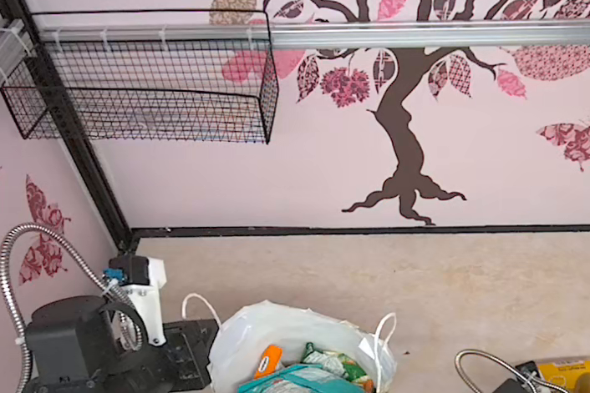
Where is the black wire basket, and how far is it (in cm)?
(94, 90), 122.8 cm
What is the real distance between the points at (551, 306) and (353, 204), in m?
0.440
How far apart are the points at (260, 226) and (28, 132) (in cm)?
47.6
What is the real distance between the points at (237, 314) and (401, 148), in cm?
51.7
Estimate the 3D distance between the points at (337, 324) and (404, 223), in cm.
52.3
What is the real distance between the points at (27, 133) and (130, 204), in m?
0.397
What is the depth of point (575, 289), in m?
1.138
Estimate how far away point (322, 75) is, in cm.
102.7
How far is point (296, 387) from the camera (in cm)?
79.9
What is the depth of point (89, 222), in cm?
116.6
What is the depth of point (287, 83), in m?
1.023
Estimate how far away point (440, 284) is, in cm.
114.8
